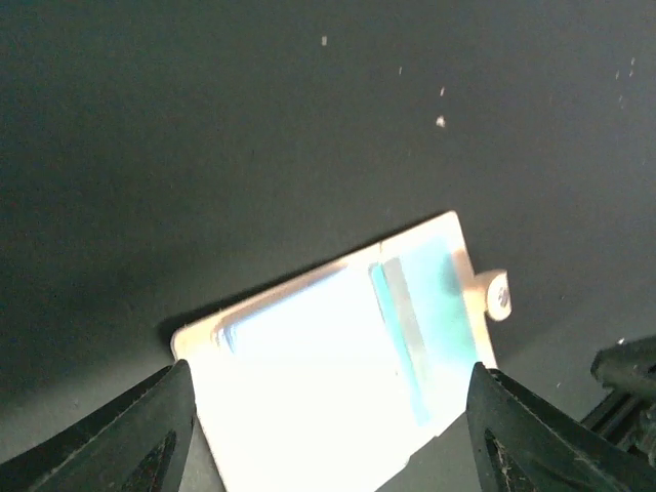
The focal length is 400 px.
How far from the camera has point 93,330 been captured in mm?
129

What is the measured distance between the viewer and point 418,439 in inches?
7.68

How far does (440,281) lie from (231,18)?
154 millimetres

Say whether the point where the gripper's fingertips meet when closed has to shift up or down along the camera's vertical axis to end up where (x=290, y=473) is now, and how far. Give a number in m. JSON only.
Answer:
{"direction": "down", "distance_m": 0.057}

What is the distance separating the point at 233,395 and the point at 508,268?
7.26 inches

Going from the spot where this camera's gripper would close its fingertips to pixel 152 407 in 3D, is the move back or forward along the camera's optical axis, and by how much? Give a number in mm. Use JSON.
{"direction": "back", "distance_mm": 22}

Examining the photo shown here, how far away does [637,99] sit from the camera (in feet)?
1.210

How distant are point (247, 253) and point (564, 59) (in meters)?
0.291

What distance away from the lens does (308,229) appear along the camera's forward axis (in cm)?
17.4

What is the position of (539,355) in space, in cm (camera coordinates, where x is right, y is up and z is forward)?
(14.0, -7.0, 26.5)

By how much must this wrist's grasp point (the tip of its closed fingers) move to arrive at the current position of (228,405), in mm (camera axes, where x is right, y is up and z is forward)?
(-38, -25, 52)

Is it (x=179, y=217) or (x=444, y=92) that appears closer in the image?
(x=179, y=217)

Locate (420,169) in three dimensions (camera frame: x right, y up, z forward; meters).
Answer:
(0.048, 0.042, 0.212)

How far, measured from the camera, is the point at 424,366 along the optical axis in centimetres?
19.9

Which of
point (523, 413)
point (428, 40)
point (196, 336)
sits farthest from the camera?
point (428, 40)

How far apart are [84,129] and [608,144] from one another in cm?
37.8

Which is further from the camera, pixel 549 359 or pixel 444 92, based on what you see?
pixel 549 359

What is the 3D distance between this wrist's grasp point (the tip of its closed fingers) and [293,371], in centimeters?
6.9

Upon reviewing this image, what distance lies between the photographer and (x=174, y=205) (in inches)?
5.70

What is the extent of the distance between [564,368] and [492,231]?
123mm

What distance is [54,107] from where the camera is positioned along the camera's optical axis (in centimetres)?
12.6

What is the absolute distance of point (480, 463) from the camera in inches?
3.41

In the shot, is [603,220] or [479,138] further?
[603,220]

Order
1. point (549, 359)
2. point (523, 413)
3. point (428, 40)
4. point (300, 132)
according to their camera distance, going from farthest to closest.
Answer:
point (549, 359), point (428, 40), point (300, 132), point (523, 413)

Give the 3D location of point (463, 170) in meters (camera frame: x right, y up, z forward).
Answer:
(0.077, 0.045, 0.231)

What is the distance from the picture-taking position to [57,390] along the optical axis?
0.405 ft

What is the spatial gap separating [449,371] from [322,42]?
17.4 cm
